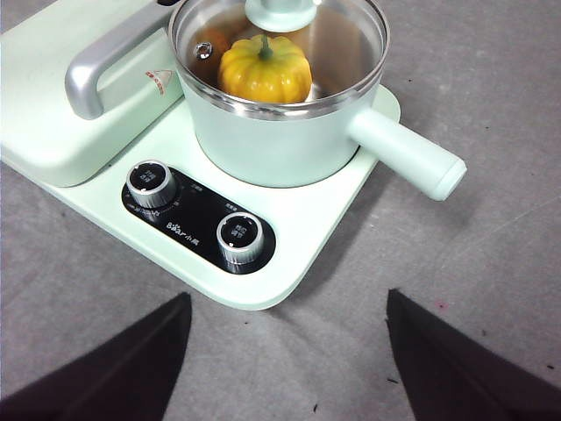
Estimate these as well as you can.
Input: jaws left of the steamer?
Output: no
Input: To get to the pumpkin, does the steamer need to travel up or down in the frame?
Output: up
Input: Are the parallel jaws to the left of the pumpkin?
Output: no
